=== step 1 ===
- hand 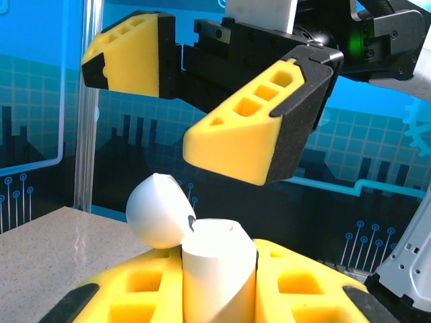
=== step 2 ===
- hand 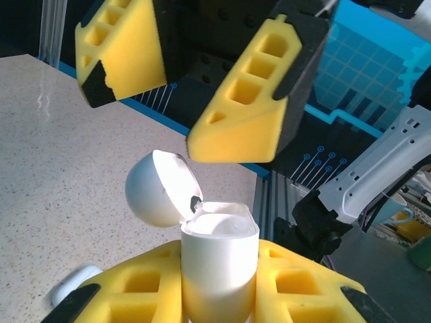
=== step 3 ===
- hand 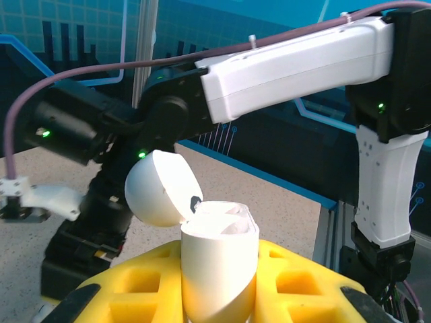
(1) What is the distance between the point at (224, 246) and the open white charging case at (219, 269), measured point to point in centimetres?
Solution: 0.6 cm
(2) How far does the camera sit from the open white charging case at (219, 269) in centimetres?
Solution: 6.2 cm
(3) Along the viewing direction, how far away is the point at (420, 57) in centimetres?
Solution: 23.3 cm
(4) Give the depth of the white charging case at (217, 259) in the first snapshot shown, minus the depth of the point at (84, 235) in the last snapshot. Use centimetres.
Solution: -19.0 cm
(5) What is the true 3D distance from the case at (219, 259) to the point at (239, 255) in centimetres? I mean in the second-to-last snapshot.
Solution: 0.5 cm
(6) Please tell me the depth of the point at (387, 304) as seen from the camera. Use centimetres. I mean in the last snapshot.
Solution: 46.7 cm
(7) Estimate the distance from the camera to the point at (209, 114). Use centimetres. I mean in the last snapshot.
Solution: 24.0 cm
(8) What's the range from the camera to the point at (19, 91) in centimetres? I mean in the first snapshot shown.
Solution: 58.4 cm
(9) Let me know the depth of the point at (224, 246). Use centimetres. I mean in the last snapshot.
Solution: 6.1 cm
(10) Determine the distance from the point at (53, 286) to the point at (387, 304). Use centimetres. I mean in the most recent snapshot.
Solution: 53.1 cm
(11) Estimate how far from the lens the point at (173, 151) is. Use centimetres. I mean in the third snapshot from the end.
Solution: 75.4 cm
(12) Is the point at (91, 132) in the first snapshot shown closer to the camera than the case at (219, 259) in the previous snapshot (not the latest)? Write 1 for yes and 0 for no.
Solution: 0
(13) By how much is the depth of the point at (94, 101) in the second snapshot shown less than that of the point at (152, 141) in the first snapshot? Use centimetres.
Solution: 63.8 cm
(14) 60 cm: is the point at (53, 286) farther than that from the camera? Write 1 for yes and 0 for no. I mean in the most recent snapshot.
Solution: 0
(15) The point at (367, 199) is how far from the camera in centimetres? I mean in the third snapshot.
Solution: 37.5 cm
